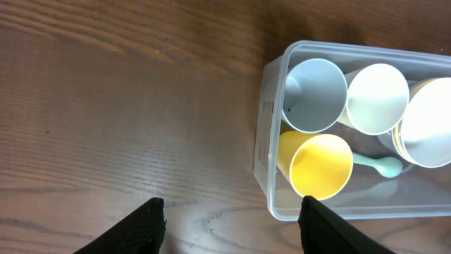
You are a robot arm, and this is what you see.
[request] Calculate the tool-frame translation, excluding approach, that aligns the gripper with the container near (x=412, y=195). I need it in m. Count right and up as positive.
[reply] 0.286, -0.176
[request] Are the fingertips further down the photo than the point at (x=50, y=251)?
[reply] no
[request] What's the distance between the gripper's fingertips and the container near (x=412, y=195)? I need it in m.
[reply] 0.390
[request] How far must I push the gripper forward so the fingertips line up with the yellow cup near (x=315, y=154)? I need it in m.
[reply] 0.182
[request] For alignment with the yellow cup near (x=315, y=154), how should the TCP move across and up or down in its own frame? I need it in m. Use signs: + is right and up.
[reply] 0.115, -0.092
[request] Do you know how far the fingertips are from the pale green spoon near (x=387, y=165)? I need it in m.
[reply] 0.370
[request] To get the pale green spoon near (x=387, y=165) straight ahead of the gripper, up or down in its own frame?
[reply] down
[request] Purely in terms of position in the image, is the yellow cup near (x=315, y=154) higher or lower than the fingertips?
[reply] higher
